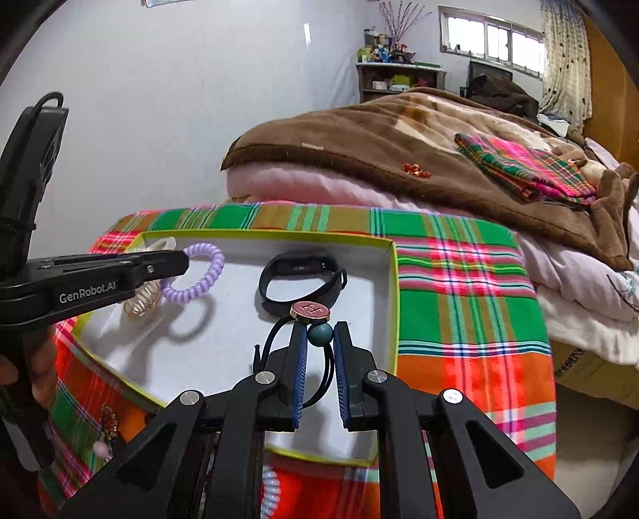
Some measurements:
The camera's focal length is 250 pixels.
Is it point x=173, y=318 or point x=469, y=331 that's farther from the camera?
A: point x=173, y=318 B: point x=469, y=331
A
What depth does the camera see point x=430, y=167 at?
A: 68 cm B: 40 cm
B
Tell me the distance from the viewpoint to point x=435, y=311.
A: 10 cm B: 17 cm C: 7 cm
B
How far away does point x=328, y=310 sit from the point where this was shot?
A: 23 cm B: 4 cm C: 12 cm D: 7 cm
C
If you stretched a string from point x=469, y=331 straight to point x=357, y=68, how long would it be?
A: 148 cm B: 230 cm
B
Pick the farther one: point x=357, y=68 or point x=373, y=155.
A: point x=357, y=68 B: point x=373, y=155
A
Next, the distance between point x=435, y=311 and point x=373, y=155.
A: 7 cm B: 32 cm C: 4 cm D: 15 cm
B
